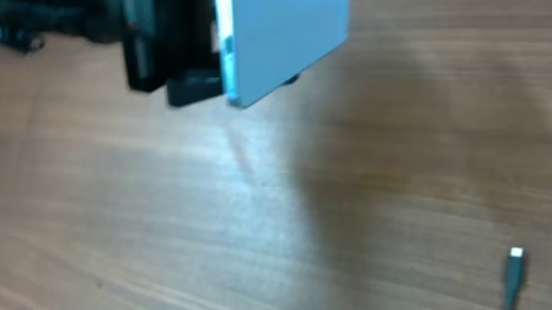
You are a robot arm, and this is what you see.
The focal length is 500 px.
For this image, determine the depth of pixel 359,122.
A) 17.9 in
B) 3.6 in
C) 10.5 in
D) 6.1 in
A)

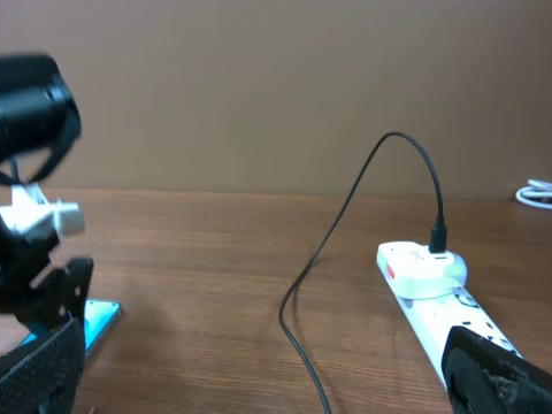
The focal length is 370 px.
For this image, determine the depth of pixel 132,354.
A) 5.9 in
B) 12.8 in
B)

